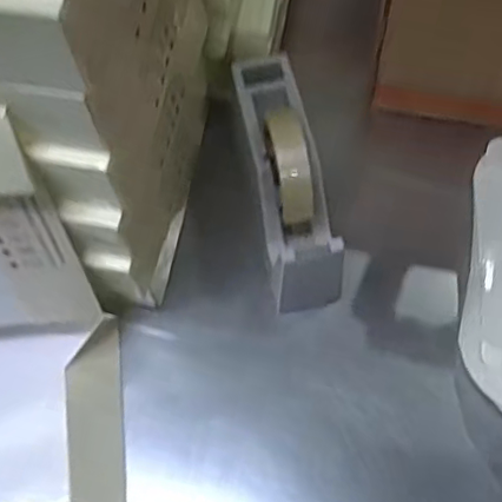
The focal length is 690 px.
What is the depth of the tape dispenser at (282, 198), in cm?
60.5
